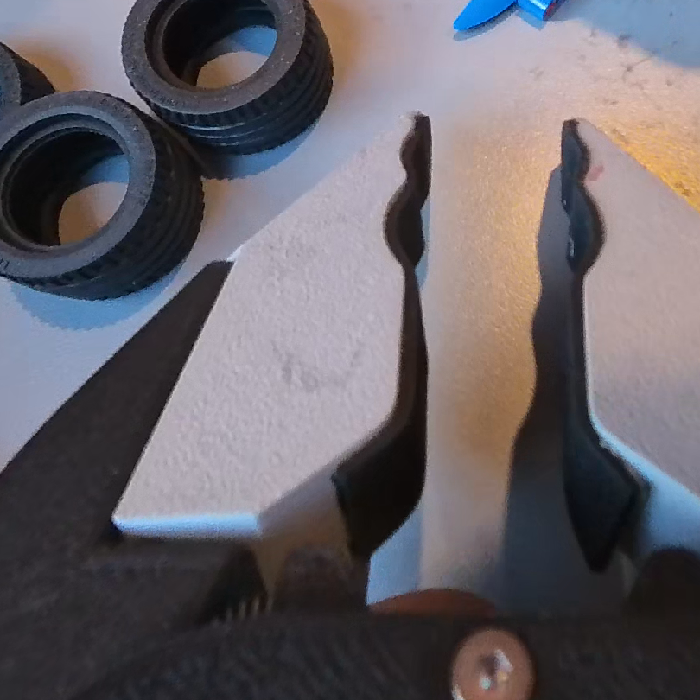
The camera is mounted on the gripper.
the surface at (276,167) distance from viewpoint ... 170 mm
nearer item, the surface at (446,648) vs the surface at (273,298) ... the surface at (446,648)
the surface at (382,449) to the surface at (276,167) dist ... 112 mm
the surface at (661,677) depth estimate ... 53 mm
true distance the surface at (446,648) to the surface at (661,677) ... 16 mm
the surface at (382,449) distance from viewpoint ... 75 mm
